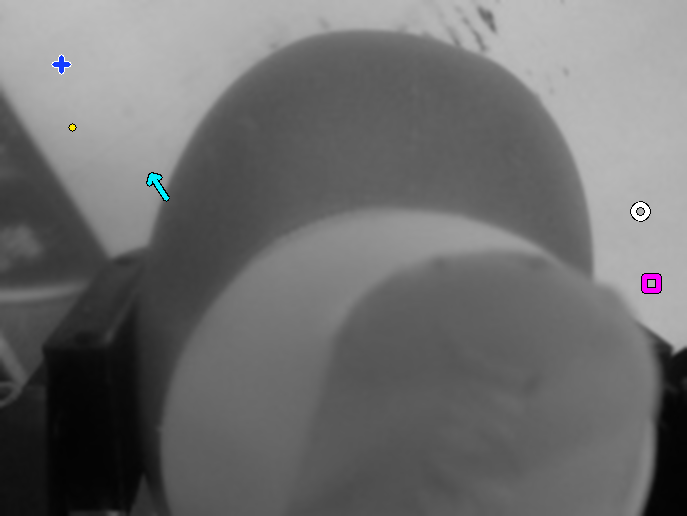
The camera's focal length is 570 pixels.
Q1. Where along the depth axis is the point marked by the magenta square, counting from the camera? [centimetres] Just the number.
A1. 37.9

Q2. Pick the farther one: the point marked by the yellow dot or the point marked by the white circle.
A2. point marked by the white circle

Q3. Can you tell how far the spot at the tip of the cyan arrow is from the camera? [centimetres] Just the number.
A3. 33.1

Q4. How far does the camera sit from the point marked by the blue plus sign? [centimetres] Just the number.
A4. 31.7

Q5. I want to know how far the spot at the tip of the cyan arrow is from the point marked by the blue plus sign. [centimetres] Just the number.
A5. 8.2

